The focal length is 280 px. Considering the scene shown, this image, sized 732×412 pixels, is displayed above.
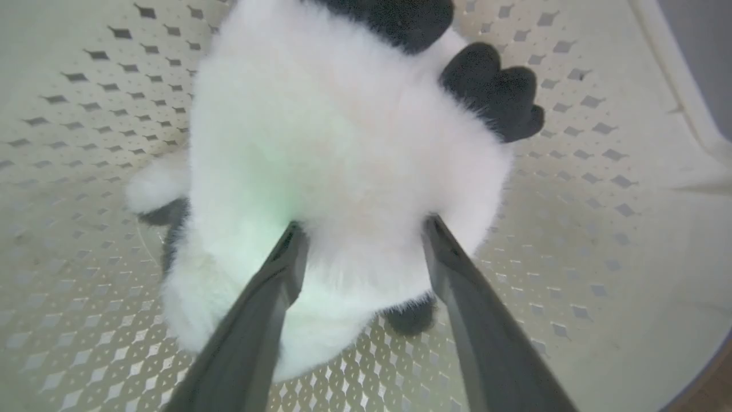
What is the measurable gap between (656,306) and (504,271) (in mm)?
75

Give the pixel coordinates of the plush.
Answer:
(343, 143)

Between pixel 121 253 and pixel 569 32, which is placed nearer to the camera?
pixel 569 32

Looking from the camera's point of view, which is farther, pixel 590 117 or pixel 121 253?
pixel 121 253

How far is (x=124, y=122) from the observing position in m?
0.151

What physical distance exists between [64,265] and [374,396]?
0.186 m

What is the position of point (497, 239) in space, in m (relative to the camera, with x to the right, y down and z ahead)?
(0.092, 0.028, 0.188)

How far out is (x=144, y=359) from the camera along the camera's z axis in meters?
0.156

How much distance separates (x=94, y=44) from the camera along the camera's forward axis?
0.103m

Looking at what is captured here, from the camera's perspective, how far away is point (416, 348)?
0.173 meters

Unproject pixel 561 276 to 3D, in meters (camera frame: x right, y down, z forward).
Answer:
(0.106, 0.041, 0.145)

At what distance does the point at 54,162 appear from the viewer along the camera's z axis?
5.35 inches

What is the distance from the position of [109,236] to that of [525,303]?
0.826 ft

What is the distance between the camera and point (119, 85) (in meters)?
0.128

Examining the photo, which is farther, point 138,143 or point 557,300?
point 138,143

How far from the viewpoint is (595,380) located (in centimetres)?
10.7

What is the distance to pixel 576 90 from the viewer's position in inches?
4.79

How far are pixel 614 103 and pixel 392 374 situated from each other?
17.9 centimetres
